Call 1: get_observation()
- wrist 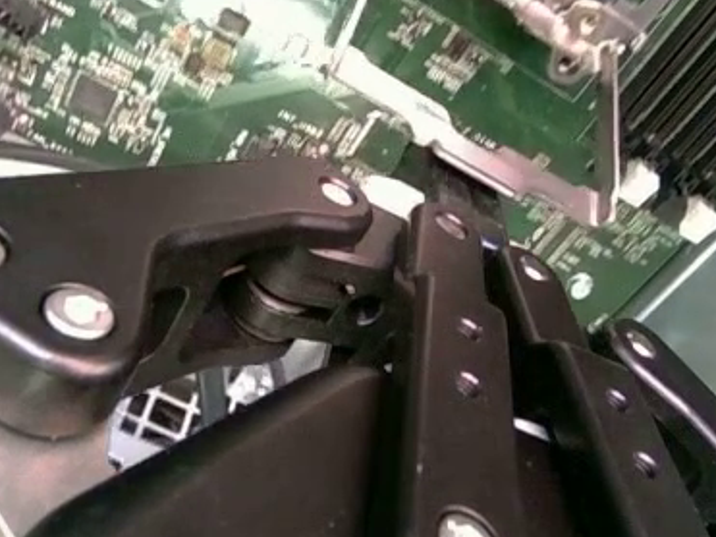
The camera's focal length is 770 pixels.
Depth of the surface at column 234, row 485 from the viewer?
roughly 7 cm
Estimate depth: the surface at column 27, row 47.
roughly 20 cm
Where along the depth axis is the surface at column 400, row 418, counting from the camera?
roughly 8 cm
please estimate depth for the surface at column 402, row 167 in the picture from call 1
roughly 16 cm
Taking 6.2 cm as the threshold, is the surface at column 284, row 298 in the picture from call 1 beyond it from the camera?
yes
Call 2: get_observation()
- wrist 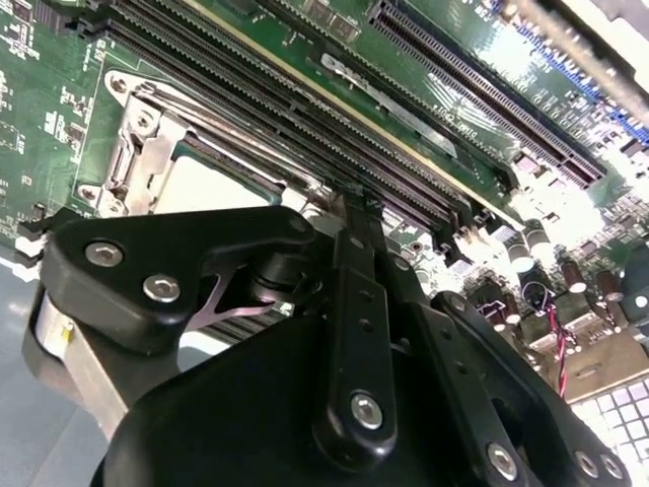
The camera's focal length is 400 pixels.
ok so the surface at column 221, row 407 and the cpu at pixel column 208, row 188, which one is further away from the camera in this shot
the cpu at pixel column 208, row 188
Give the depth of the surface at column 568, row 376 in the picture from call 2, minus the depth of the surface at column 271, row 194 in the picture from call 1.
7 cm
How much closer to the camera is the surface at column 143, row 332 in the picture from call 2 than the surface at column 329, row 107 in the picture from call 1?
13 cm
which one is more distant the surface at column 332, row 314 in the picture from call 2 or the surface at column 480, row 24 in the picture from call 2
the surface at column 480, row 24 in the picture from call 2
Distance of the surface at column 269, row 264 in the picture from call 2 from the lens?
roughly 11 cm
